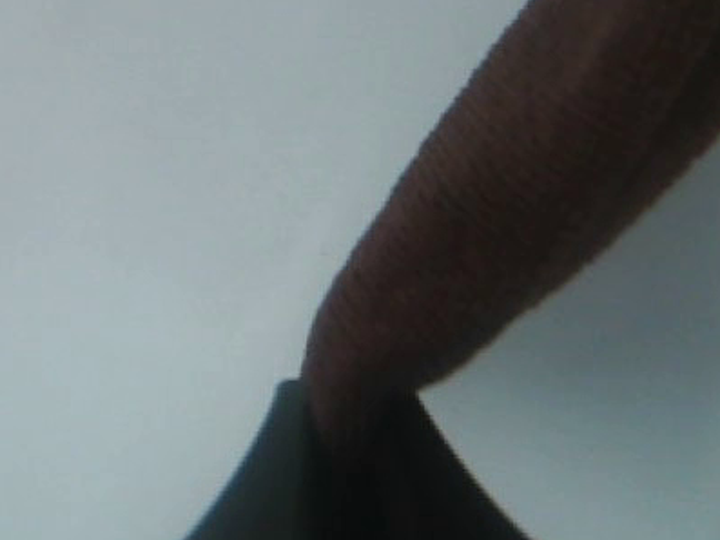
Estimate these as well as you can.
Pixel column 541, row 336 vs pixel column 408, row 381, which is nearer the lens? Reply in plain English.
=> Of the two, pixel column 541, row 336 and pixel column 408, row 381, the one nearest the camera is pixel column 408, row 381.
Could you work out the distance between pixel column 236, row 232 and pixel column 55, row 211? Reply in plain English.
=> From pixel column 236, row 232 to pixel column 55, row 211 it is 7.4 centimetres.
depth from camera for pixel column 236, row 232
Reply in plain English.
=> Pixel column 236, row 232 lies at roughly 33.9 centimetres from the camera.
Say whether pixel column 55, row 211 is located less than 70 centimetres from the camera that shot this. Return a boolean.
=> True
